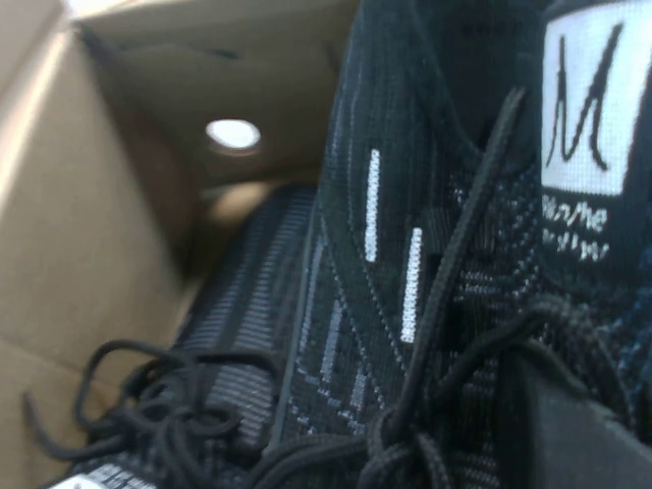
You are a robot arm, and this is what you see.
1. Less than 73 millimetres from the camera: is that where the black knit sneaker seen at x=428, y=255 is? Yes or no?
no
2. Okay, pixel x=647, y=251 versus pixel x=234, y=441: which one's closer to the camera?
pixel x=647, y=251
3. Which is further off, pixel x=305, y=391 or pixel x=638, y=119?
pixel x=305, y=391
4. At what distance from the camera does pixel x=433, y=393 appear? Roughly is fine.
115 millimetres
5. Now determine: pixel x=562, y=200 or pixel x=265, y=99, which is farther from the camera?
pixel x=265, y=99
6. How far is pixel x=265, y=99 from the black knit sneaker seen at x=428, y=255? Roughly is fine.
170 millimetres
7. Please compute the straight-line distance between pixel x=433, y=393 and pixel x=562, y=200. Roughly is fine.
42 millimetres
